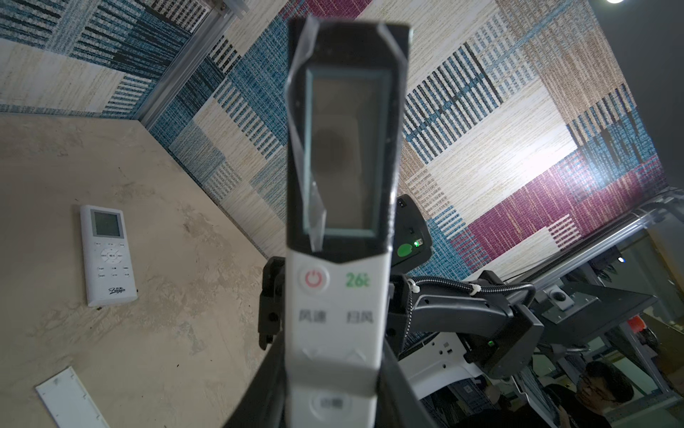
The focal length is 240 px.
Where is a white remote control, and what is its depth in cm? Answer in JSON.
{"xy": [110, 281], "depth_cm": 34.3}
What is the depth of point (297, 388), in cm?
7.0
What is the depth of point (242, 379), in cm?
42.9
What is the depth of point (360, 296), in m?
0.07
